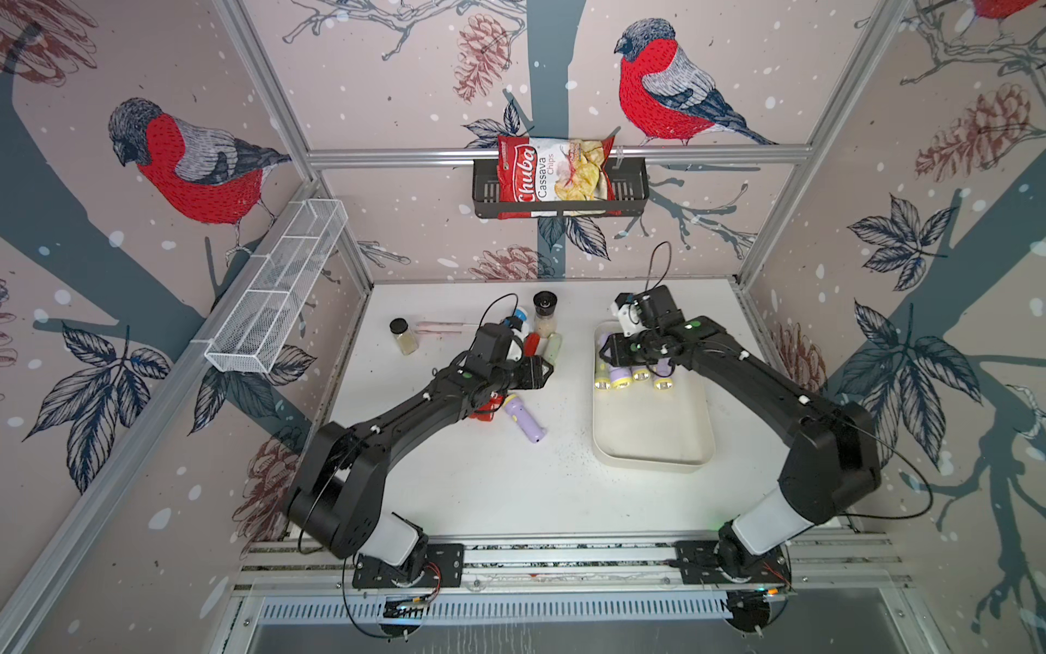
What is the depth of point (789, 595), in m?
0.70
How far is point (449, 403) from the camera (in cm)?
58.2
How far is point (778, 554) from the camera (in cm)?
75.4
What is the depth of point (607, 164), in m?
0.90
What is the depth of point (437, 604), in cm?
71.3
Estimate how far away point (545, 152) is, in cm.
87.3
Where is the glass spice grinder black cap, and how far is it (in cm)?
(545, 302), 102.4 cm
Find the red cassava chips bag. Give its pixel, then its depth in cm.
(530, 169), 88.6 cm
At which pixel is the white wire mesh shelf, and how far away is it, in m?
(249, 336), 0.712 m
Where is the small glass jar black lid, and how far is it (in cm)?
(407, 341), 102.5 cm
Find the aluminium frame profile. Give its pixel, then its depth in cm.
(314, 152), 94.1 cm
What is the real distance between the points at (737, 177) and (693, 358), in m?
0.66
